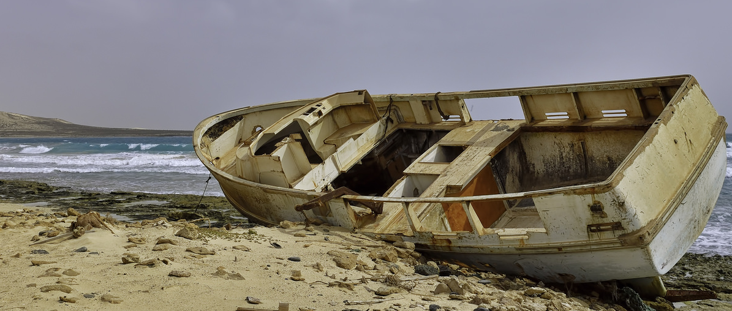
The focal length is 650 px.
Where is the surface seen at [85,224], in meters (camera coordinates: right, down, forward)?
(-2.86, 0.70, 6.45)

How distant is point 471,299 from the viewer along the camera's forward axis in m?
5.36

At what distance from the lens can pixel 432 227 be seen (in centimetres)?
767

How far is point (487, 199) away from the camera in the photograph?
249 inches

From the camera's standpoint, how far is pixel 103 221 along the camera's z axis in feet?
22.3

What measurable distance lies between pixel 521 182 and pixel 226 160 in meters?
5.18

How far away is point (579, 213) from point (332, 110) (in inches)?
243

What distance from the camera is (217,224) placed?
11169 millimetres

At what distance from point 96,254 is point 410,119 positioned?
6.44 meters

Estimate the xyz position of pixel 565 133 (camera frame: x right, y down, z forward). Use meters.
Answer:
(2.73, -0.30, 9.17)

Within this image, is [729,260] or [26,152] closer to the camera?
[729,260]

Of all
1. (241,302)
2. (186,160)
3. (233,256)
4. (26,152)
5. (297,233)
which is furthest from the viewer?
(26,152)

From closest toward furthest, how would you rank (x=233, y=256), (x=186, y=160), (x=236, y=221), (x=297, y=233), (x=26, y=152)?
(x=233, y=256) < (x=297, y=233) < (x=236, y=221) < (x=186, y=160) < (x=26, y=152)

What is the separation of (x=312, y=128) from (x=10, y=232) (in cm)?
524

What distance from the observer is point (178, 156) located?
112 feet

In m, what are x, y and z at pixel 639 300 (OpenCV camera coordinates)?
(2.68, 1.42, 6.58)

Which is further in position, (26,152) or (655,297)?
(26,152)

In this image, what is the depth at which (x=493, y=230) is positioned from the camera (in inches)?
274

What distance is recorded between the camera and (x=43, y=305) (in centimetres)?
430

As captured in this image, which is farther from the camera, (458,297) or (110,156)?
(110,156)

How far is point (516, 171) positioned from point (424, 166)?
1.61 meters

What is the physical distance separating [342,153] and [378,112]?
1.57 m

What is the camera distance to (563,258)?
6.41 meters
